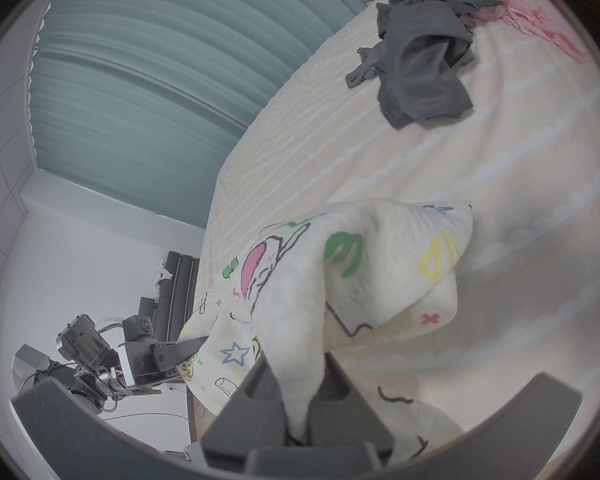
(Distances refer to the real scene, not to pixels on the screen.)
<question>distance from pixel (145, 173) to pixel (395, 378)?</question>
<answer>A straight line from pixel (145, 173) to pixel (395, 378) would be 2334 millimetres long.</answer>
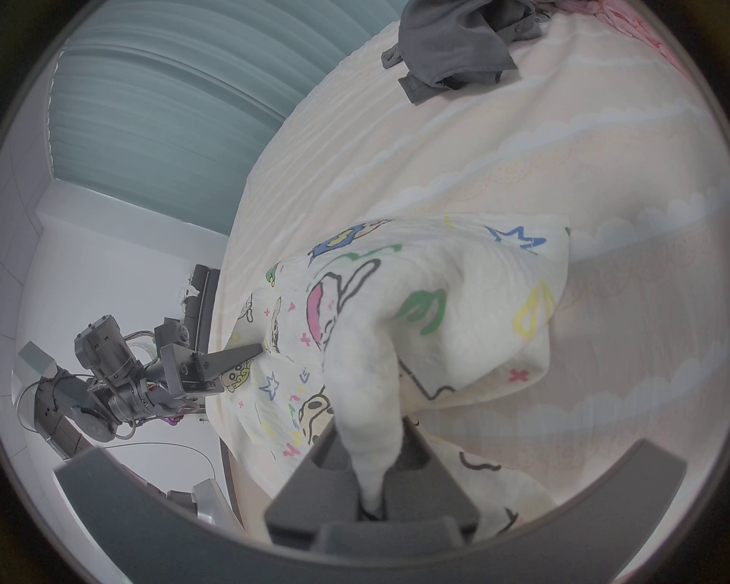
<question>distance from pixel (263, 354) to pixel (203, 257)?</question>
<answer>A straight line from pixel (263, 354) to pixel (203, 257) would be 2432 millimetres long.</answer>
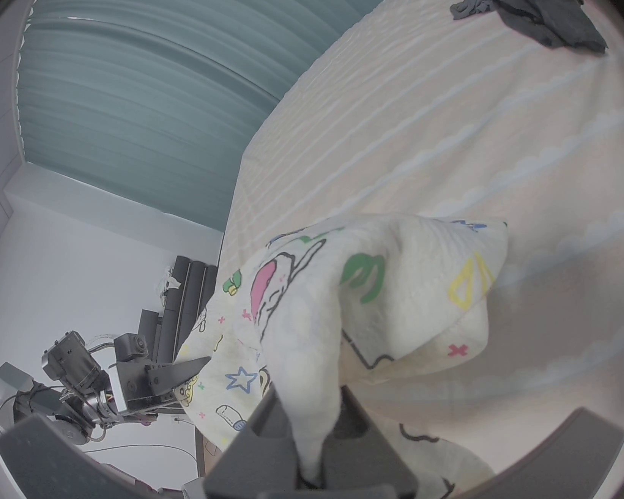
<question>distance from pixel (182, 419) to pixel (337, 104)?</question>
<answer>A straight line from pixel (182, 419) to pixel (337, 104) would be 2770 millimetres long.</answer>
